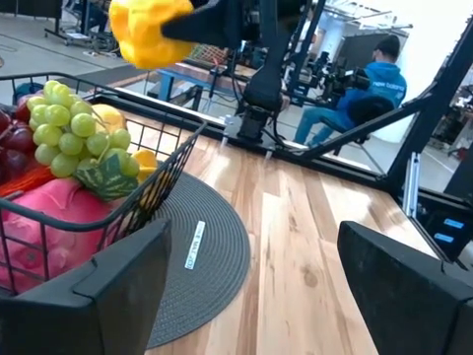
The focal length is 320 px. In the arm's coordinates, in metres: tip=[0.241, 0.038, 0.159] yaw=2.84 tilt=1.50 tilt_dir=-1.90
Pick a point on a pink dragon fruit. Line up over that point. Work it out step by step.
Pink dragon fruit: at (58, 198)
Going straight down, the gripper lands: below the picture
Error right in the picture ~ -0.126 m
Error up in the picture ~ 0.124 m
Picture right, in the arm's axes = (cos(yaw), sin(yaw)) = (cos(2.84), sin(2.84)) = (-0.955, 0.297)
Picture up, in the arm's axes = (-sin(yaw), cos(yaw)) = (-0.297, -0.955)
Move = error right * picture right + error up * picture up = -0.126 * (-0.955, 0.297) + 0.124 * (-0.297, -0.955) = (0.084, -0.156) m
Target = tip + move = (0.241, 0.038) + (0.084, -0.156) = (0.325, -0.118) m
Length of the move = sqrt(0.084**2 + (-0.156)**2) = 0.177 m
Lined up to begin with (within 0.02 m)? 0.177 >= 0.02, so no
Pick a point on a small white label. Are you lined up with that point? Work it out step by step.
Small white label: at (196, 242)
Going straight down, the gripper lands: below the picture
Error right in the picture ~ -0.007 m
Error up in the picture ~ 0.239 m
Picture right, in the arm's axes = (cos(yaw), sin(yaw)) = (cos(2.84), sin(2.84)) = (-0.955, 0.297)
Picture up, in the arm's axes = (-sin(yaw), cos(yaw)) = (-0.297, -0.955)
Move = error right * picture right + error up * picture up = -0.007 * (-0.955, 0.297) + 0.239 * (-0.297, -0.955) = (-0.064, -0.230) m
Target = tip + move = (0.241, 0.038) + (-0.064, -0.230) = (0.177, -0.192) m
Length of the move = sqrt((-0.064)**2 + (-0.230)**2) = 0.239 m
Lined up (within 0.02 m)? 0.239 >= 0.02, so no
